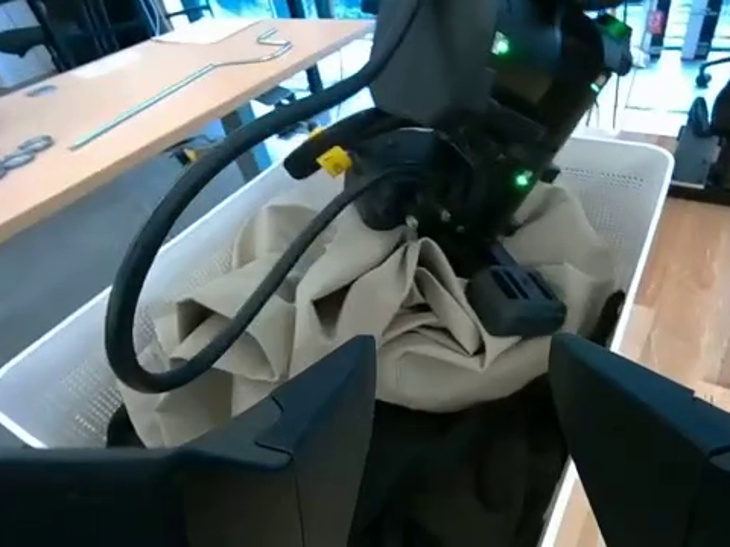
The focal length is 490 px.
1. Tell me if the light beige-grey garment at pixel (422, 328) is beyond 500 millimetres from the camera.
no
2. How far does the camera sit from the surface at (686, 518) in millimetres?
56
3. Answer this for the image: the surface at (219, 96) closer to the camera than the surface at (656, 514)?
no
4. Of the surface at (215, 72) and the surface at (604, 480), which lies nearer to the camera?
surface at (604, 480)
